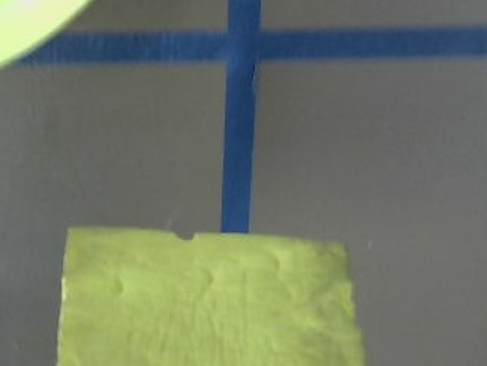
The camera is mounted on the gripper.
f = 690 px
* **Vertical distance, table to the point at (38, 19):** 19 mm
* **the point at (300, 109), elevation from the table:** 0 mm
